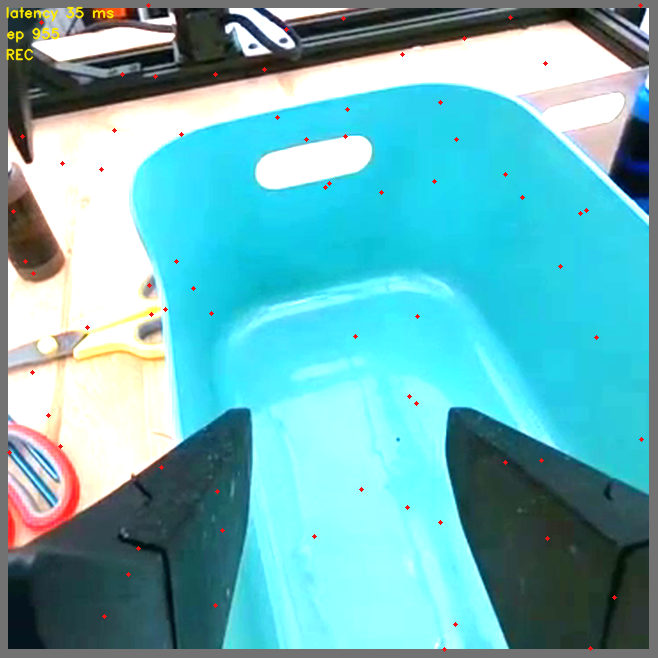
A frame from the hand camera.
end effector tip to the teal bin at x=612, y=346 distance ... 6.9 inches
